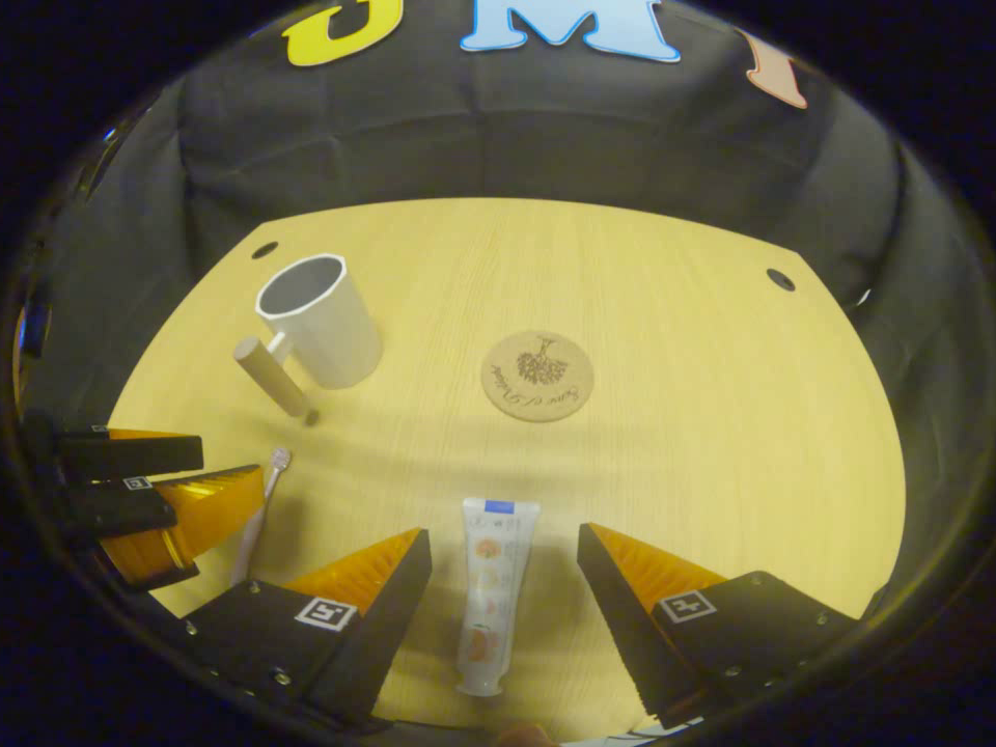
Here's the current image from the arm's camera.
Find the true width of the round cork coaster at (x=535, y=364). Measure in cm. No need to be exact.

9 centimetres.

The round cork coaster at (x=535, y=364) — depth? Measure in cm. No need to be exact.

29 centimetres.

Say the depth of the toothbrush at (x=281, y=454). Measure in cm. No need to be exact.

22 centimetres.

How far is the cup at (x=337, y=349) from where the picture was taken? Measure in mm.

231 millimetres.

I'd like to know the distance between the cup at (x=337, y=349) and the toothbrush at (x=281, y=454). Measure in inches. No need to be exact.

4 inches.

